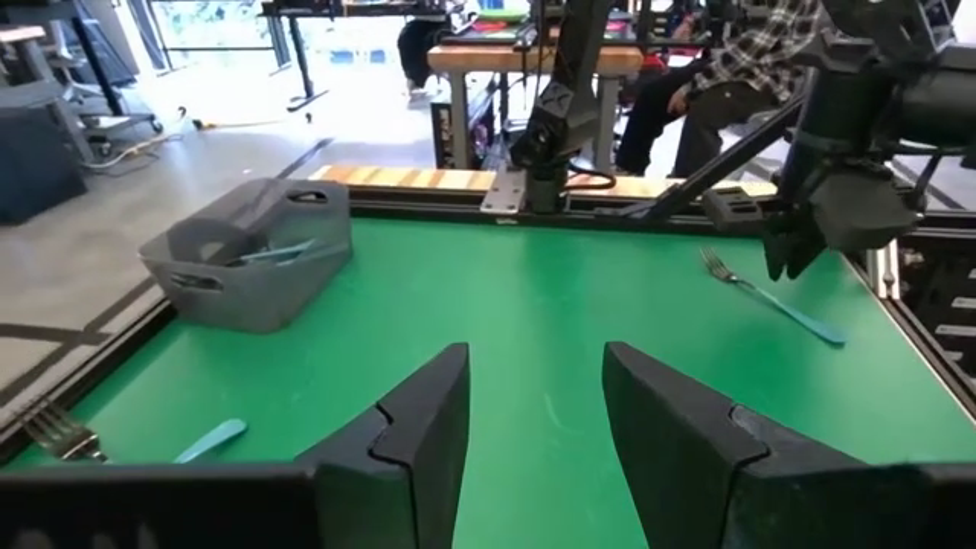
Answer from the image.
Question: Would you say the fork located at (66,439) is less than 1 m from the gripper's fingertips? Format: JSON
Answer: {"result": true}

